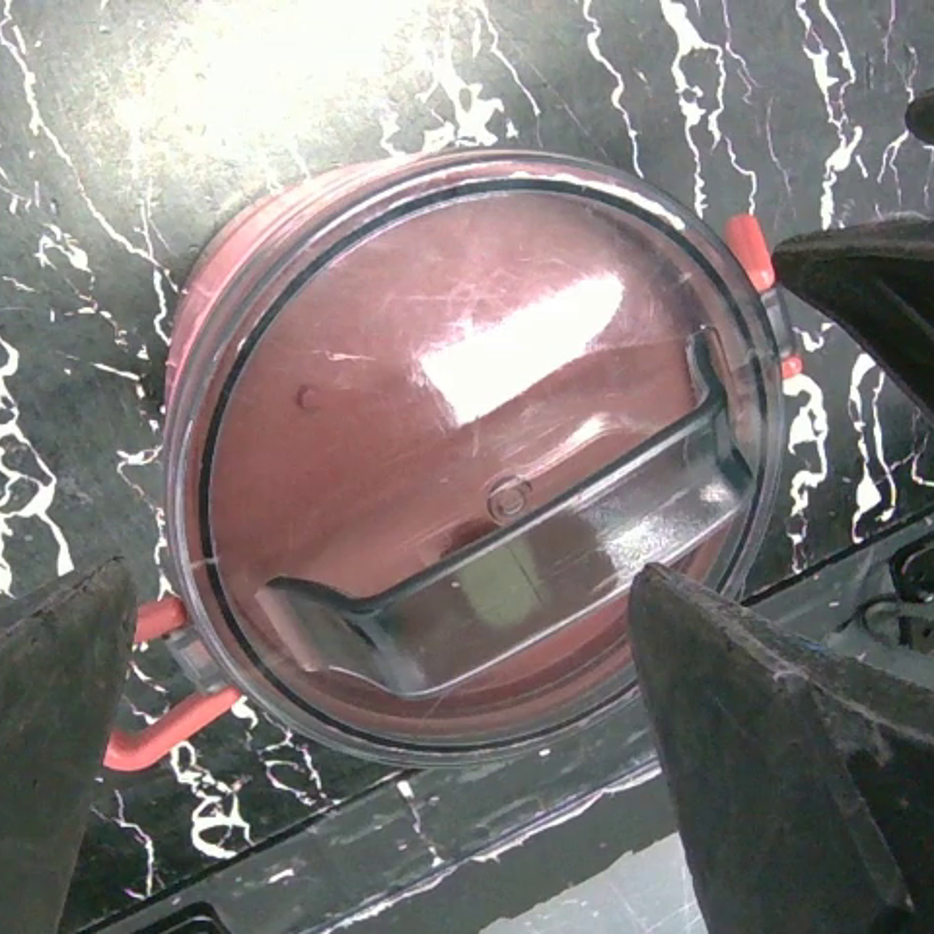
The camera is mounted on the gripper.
How far does the camera sit from the dark handle at 497,569? Write numbers in words. Sixteen centimetres
Is the dark handle at 497,569 left or right of the gripper, and by how much? Write numbers in words. Two centimetres right
